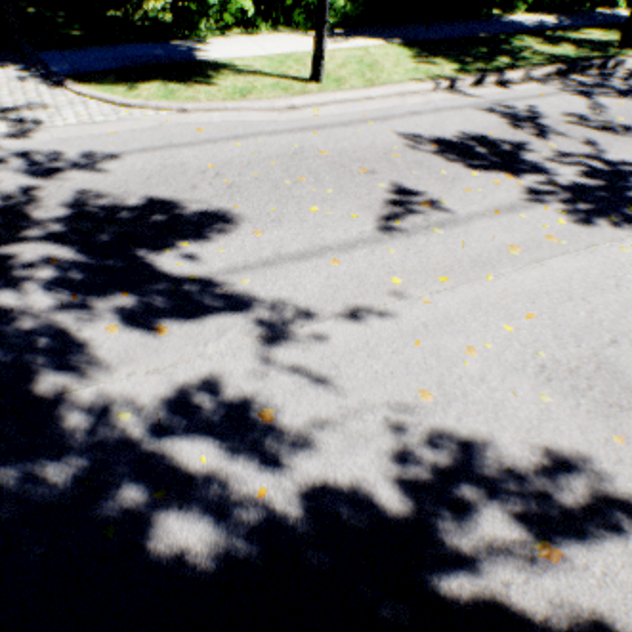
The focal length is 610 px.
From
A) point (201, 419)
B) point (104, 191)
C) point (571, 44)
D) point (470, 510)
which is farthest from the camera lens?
point (571, 44)

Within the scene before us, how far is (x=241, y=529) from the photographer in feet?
12.4

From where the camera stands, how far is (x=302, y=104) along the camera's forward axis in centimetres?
885

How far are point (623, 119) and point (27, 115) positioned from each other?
879 cm

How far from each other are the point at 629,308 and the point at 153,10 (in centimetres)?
1025

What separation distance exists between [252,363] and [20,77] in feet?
22.5

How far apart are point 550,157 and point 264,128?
3851 mm

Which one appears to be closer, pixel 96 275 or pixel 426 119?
pixel 96 275

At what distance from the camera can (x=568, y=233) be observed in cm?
675

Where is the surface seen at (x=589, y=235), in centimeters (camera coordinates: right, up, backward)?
(290, 89, -676)

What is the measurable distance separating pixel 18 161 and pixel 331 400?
191 inches

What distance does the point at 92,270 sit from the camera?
5.43 metres

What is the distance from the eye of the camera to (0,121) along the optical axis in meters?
7.50

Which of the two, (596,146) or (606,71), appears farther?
(606,71)

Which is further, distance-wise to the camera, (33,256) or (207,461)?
(33,256)

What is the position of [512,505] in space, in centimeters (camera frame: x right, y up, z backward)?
(123, -118, -413)

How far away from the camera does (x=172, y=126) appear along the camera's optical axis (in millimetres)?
7887

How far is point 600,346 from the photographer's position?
5396 mm

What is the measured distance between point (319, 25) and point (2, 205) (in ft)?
17.5

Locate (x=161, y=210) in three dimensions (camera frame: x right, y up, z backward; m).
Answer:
(-1.66, 1.12, -6.29)

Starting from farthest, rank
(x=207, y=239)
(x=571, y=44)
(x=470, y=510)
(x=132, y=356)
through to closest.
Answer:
(x=571, y=44) → (x=207, y=239) → (x=132, y=356) → (x=470, y=510)

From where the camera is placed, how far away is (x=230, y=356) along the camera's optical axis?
15.8ft

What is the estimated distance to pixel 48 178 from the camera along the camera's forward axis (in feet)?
21.6
